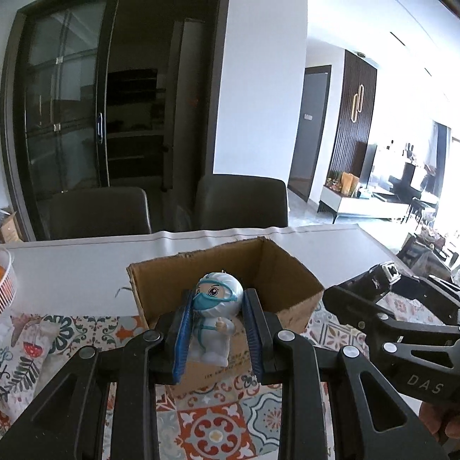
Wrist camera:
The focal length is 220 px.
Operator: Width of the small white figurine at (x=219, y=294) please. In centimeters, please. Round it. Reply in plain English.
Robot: A gripper closing on the small white figurine at (x=219, y=294) needs an opening of about 2 cm.
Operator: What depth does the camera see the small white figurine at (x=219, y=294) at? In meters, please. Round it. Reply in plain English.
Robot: The z-distance from the camera to the small white figurine at (x=219, y=294) is 0.11 m.
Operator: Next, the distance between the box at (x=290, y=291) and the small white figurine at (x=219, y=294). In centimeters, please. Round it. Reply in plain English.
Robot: The direct distance between the box at (x=290, y=291) and the small white figurine at (x=219, y=294) works out to 26 cm.
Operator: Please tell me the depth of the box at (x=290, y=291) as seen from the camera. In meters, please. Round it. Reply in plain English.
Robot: The z-distance from the camera to the box at (x=290, y=291) is 0.34 m.
